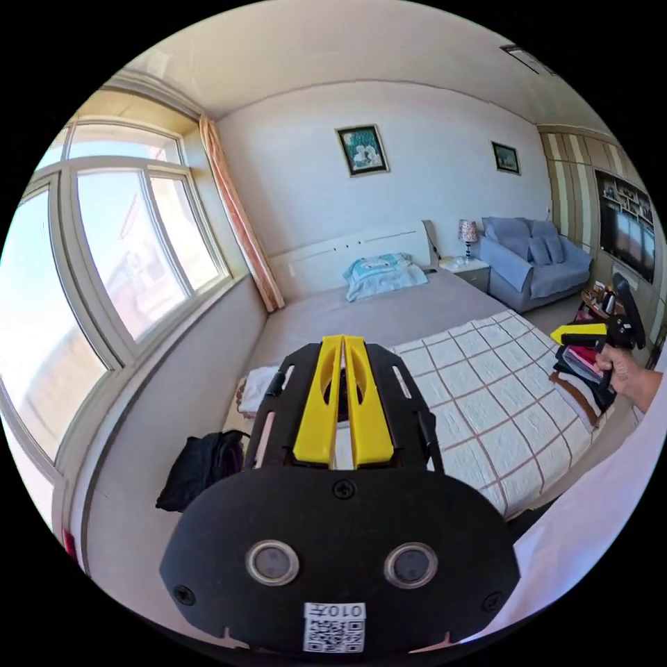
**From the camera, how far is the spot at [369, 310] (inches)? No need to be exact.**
66 inches

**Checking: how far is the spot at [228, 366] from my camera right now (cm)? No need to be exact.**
132 centimeters

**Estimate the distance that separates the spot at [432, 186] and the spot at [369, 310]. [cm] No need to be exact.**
182 centimeters

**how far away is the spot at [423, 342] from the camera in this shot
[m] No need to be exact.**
1.15 meters

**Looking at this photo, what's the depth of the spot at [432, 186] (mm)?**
1742 millimeters

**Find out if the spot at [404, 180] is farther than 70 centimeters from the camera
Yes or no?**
yes

